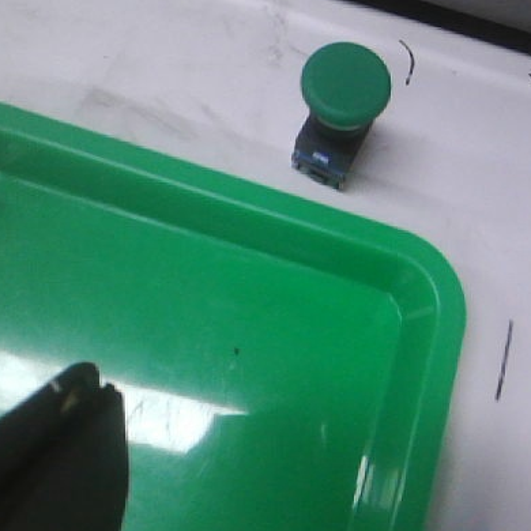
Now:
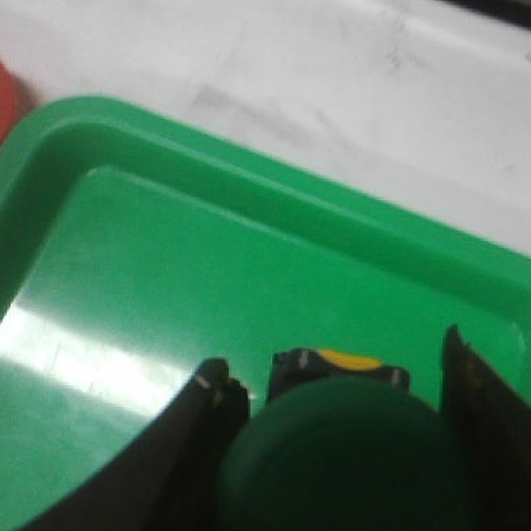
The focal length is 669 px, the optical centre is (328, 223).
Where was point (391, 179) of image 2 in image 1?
[274, 166]
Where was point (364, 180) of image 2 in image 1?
[248, 169]
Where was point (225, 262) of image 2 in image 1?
[115, 254]
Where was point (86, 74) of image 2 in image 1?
out of view
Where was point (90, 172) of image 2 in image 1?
out of view
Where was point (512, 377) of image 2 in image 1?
[392, 343]
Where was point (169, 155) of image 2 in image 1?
[50, 157]
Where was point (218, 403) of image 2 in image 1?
on the gripper
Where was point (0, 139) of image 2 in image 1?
out of view
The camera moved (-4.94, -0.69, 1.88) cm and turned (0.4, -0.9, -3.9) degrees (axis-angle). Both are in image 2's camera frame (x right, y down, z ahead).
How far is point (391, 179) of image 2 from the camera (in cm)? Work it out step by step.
Same point in image 1: (274, 166)
Lens distortion: small
With the camera's turn undone = (274, 166) rotated by (-0.4, 0.9, 3.9) degrees = (288, 168)
Parallax in x = 288 − 391 = -103 px
Pixels from centre = 288 − 328 = -40 px
Depth = (focal length × move right − pixels from centre × move ahead) ÷ parallax = (669 × (-4.94) − (-40) × 1.88) ÷ (-103) = (-3304.86 − (-75.2)) ÷ (-103) = -3229.66 ÷ (-103) = 31.4 cm
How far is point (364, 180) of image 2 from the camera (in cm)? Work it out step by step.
Same point in image 1: (248, 169)
Lens distortion: small
With the camera's turn undone = (248, 169) rotated by (-0.4, 0.9, 3.9) degrees = (262, 169)
Parallax in x = 262 − 364 = -102 px
Pixels from centre = 262 − 328 = -66 px
Depth = (focal length × move right − pixels from centre × move ahead) ÷ parallax = (669 × (-4.94) − (-66) × 1.88) ÷ (-102) = (-3304.86 − (-124.08)) ÷ (-102) = -3180.78 ÷ (-102) = 31.2 cm
